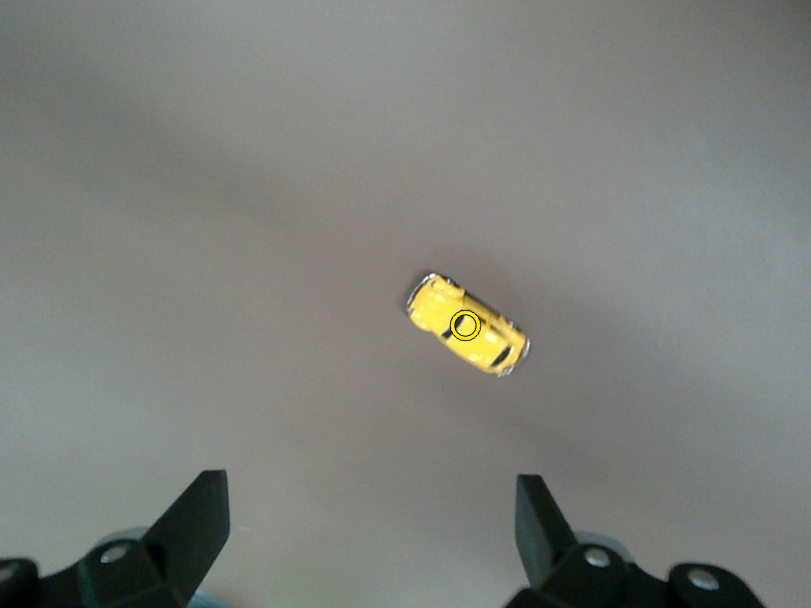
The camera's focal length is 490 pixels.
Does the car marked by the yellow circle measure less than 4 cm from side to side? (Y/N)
N
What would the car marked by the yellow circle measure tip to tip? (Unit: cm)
Maybe 11.0 cm.
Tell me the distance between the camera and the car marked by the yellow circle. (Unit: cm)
The depth is 40.5 cm.
